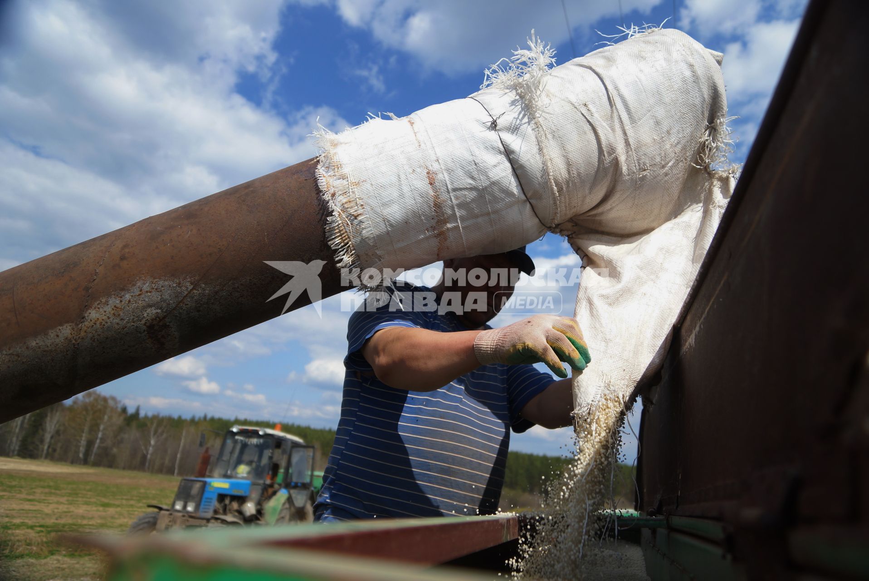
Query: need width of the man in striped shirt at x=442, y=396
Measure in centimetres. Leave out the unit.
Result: 41.0
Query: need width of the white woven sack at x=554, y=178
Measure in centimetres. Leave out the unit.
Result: 63.2
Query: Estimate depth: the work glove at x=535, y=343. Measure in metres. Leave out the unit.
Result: 1.194
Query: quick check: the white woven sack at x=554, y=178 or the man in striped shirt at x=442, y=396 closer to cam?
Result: white woven sack
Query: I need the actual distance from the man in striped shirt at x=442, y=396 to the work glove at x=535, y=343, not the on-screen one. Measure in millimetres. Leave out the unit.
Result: 393
